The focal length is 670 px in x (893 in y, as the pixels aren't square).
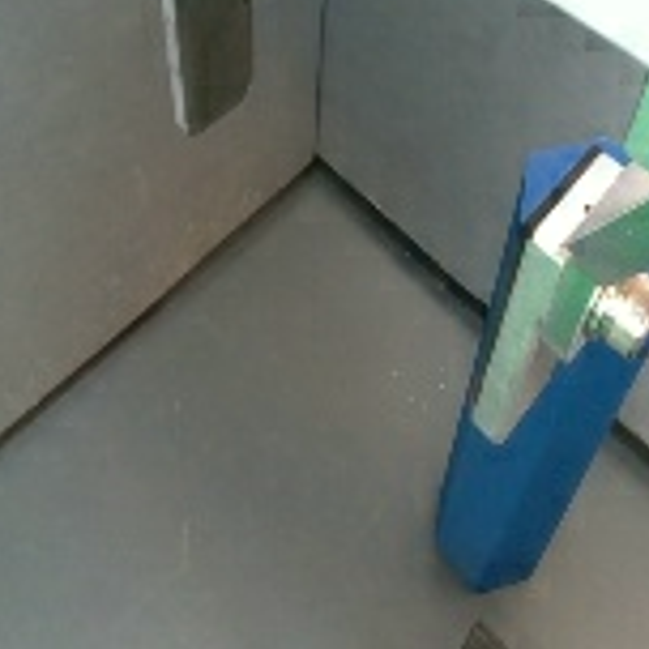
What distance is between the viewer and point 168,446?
0.323 metres

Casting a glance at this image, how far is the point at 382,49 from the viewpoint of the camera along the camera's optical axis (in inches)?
15.35

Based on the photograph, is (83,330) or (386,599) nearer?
(386,599)

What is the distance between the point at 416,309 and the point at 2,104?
0.728 feet

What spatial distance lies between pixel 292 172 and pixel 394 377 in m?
0.119

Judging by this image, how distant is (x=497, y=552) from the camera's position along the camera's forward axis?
26.6 centimetres

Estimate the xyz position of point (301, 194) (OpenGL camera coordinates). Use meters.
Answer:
(-0.014, 0.059, -0.408)

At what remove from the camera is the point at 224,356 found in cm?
34.9

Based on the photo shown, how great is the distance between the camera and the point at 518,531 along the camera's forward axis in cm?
25.5

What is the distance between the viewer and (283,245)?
387 millimetres

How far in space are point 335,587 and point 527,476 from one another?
10.1 cm

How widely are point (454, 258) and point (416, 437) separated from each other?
0.081m

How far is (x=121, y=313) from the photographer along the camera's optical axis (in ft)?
1.135

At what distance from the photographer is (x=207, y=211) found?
1.220 ft

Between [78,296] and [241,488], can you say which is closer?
[241,488]

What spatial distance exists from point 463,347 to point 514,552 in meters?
0.106

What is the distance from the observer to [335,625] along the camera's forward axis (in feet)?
0.930

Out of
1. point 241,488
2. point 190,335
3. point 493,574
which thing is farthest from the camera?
point 190,335

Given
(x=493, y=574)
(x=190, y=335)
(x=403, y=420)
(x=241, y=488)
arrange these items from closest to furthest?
(x=493, y=574) → (x=241, y=488) → (x=403, y=420) → (x=190, y=335)

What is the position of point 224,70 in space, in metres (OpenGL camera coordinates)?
(-0.020, 0.038, -0.134)

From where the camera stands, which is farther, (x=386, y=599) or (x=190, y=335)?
(x=190, y=335)

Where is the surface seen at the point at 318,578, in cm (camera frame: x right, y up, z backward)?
(-0.3, -8.4, -29.3)

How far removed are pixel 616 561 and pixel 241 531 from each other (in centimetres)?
17.0
